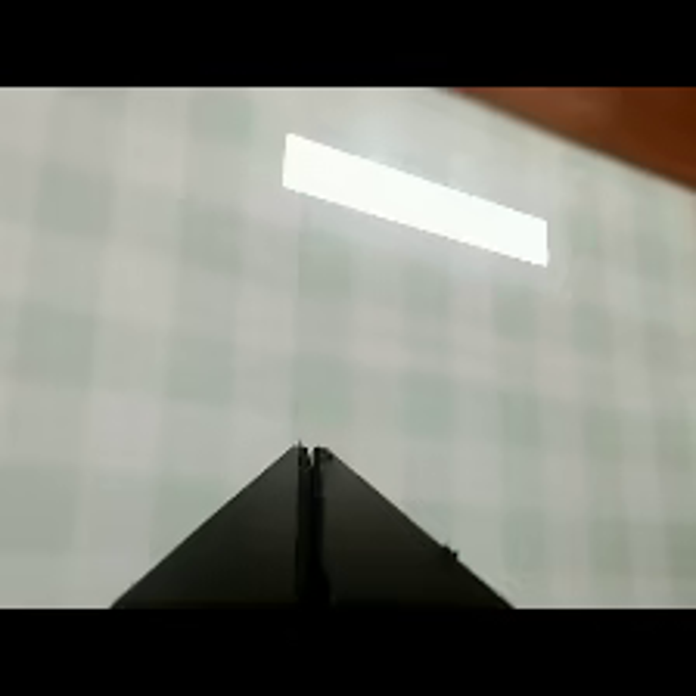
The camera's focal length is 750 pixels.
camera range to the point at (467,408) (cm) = 50
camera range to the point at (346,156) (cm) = 50
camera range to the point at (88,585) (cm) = 37
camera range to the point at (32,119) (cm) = 41
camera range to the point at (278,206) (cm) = 47
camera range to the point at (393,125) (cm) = 53
